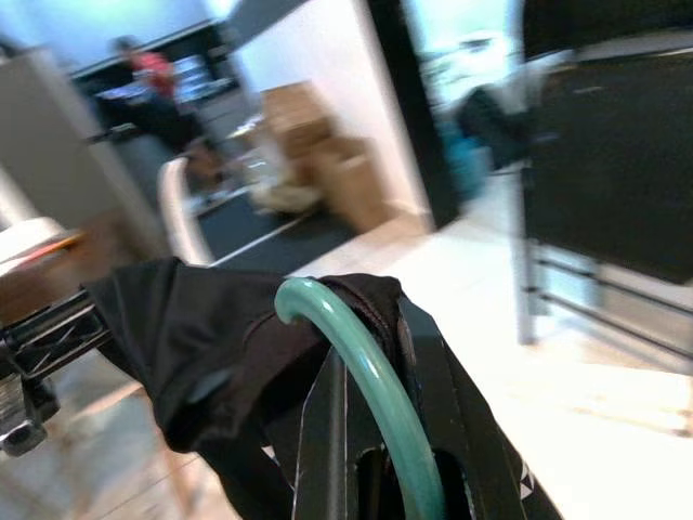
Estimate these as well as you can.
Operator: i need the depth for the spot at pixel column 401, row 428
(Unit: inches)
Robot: 2.5in or so.
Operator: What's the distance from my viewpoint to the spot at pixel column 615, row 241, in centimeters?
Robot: It's roughly 83.5cm from the lens.
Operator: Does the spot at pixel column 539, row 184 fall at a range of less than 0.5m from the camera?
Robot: No.
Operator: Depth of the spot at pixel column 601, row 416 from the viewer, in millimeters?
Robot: Estimated at 905mm.
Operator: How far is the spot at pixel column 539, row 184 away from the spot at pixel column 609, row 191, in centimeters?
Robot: Around 14.5cm.
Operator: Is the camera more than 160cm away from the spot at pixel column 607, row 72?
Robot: No.
